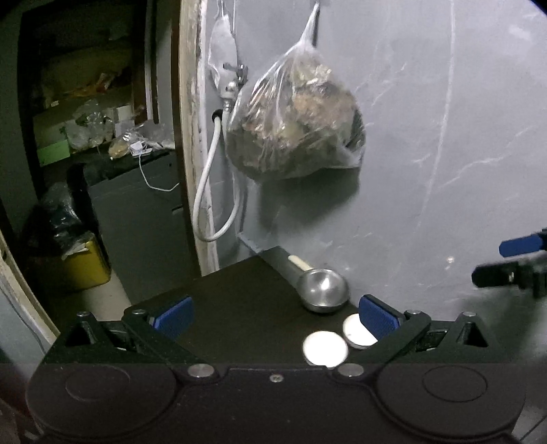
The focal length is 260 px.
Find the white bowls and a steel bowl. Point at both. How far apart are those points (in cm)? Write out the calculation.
White bowls: pixel (324, 348), depth ≈ 45.0 cm
Steel bowl: pixel (323, 290), depth ≈ 58.7 cm
Gap in the image plane ≈ 8.9 cm
Depth gap = 58.7 - 45.0 = 13.7 cm
Distance = sqrt(gap in the image plane^2 + depth gap^2) = sqrt(8.9^2 + 13.7^2) = 16.3 cm
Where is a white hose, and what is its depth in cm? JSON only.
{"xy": [198, 197], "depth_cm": 65.4}
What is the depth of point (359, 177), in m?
0.46
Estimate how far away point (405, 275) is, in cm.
44.7
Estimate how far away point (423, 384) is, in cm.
4.6
